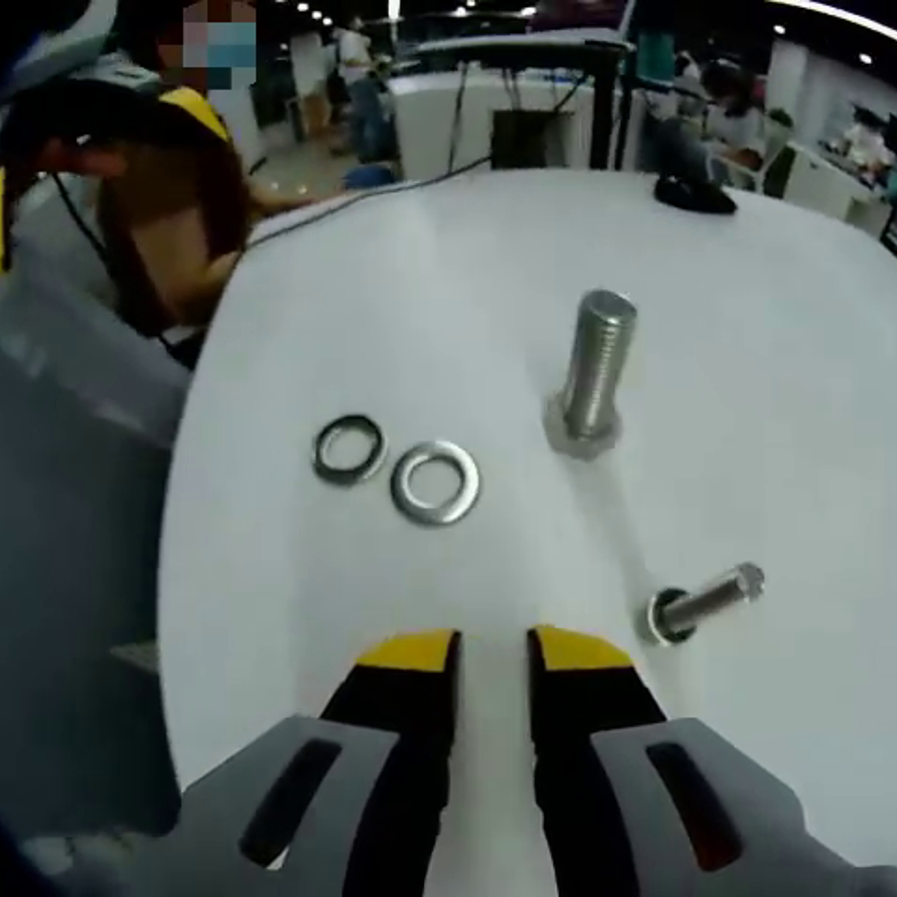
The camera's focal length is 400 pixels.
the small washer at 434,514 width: 36 millimetres
